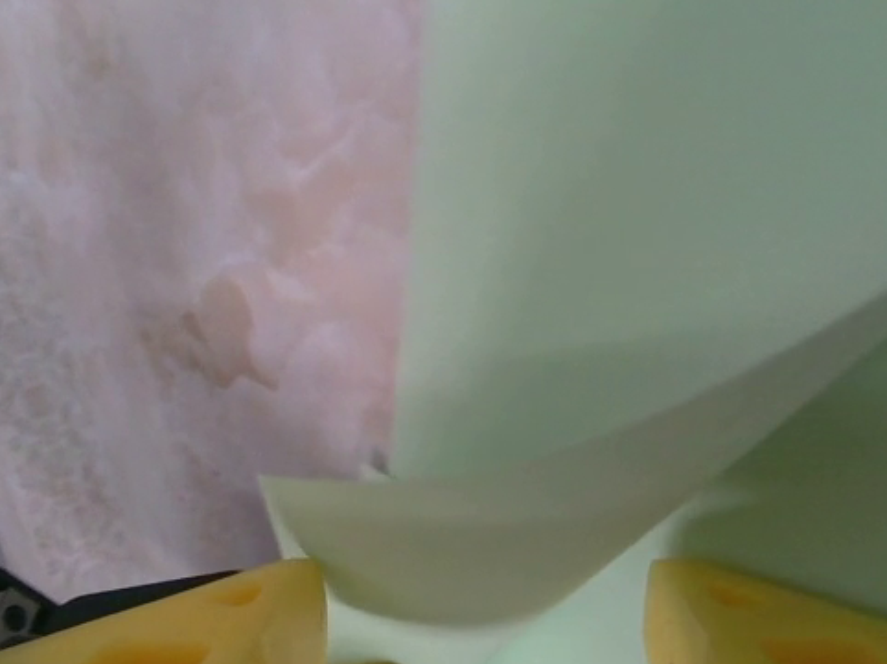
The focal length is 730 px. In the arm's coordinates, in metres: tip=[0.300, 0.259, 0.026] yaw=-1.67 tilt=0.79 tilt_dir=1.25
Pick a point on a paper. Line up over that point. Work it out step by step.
Paper: pixel (729, 127)
Where the gripper would land: (557, 547)
Gap right in the picture ≈ 0.019 m
Gap up in the picture ≈ 0.058 m
Picture right, in the arm's axes = (cos(yaw), sin(yaw)) = (cos(-1.67), sin(-1.67)) = (-0.099, -0.995)
Picture up, in the arm's axes = (-sin(yaw), cos(yaw)) = (0.995, -0.099)
Move = gap right * picture right + gap up * picture up = 0.019 * (-0.099, -0.995) + 0.058 * (0.995, -0.099) = (0.056, -0.025) m
New position = tip + move = (0.300, 0.259) + (0.056, -0.025) = (0.356, 0.234) m
Distance to move = sqrt(0.056^2 + (-0.025)^2) = 0.061 m
Lined up before moving (within 0.02 m)? 0.061 >= 0.02, so no
